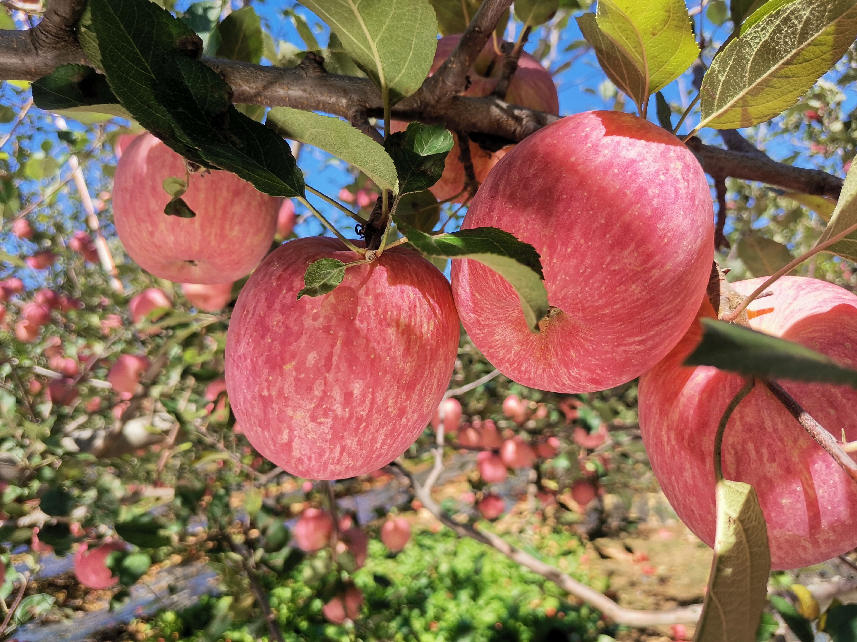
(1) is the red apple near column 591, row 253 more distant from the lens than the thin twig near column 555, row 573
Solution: no
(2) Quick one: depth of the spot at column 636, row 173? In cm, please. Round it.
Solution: 18 cm
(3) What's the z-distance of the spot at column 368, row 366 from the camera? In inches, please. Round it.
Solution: 8 in
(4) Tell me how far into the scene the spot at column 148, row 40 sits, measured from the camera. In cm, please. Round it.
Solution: 18 cm
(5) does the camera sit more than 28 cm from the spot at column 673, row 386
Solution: no
